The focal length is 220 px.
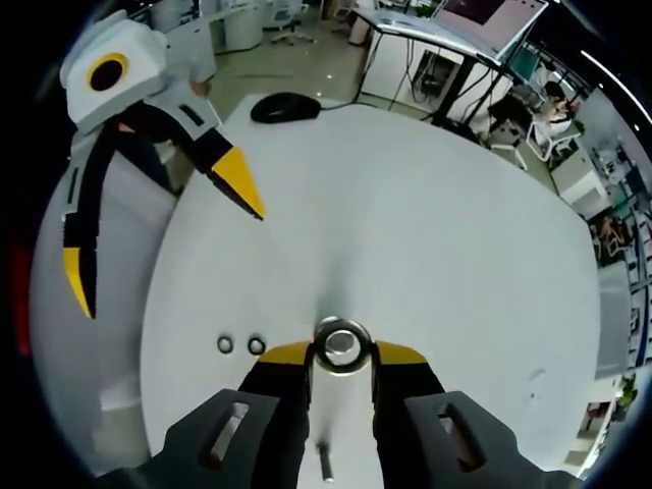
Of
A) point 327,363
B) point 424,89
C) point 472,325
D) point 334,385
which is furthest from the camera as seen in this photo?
point 424,89

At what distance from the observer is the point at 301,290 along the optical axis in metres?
0.211

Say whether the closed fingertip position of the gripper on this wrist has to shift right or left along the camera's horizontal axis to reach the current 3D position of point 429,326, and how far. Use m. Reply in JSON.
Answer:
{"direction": "right", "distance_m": 0.100}

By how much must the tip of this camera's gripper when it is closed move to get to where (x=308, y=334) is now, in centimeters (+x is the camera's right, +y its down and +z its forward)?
(-3.0, 2.2, 7.2)

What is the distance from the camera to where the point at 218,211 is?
23.0 centimetres

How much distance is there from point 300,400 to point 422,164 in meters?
0.323

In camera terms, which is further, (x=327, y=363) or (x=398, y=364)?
(x=327, y=363)

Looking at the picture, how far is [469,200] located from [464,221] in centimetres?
4.5

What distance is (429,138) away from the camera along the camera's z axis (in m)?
0.315

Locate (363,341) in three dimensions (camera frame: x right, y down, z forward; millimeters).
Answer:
(17, 56, 122)

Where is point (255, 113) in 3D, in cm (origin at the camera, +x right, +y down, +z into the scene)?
(-12.3, -20.9, 27.0)

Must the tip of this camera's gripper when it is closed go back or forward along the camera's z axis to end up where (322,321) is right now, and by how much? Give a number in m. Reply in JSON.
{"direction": "forward", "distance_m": 0.077}

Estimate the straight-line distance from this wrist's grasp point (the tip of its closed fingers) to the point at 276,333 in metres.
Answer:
0.095

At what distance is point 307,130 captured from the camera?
288mm

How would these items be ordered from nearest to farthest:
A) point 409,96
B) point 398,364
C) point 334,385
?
point 398,364
point 334,385
point 409,96

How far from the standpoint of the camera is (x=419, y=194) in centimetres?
26.8

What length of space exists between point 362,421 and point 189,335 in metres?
0.203

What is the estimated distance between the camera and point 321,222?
238 mm

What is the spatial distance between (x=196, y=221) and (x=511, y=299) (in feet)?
1.456

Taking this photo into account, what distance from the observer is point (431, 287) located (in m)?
0.227

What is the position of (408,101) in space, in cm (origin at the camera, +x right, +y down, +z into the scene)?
(66.8, -135.7, 157.0)

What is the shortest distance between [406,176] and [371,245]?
0.391 ft

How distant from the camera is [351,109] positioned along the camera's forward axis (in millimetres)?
318

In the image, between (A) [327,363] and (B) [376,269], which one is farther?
(B) [376,269]

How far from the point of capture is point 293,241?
228mm

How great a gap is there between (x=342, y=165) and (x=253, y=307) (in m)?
0.204

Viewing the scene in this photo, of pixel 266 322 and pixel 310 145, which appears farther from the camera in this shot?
pixel 310 145
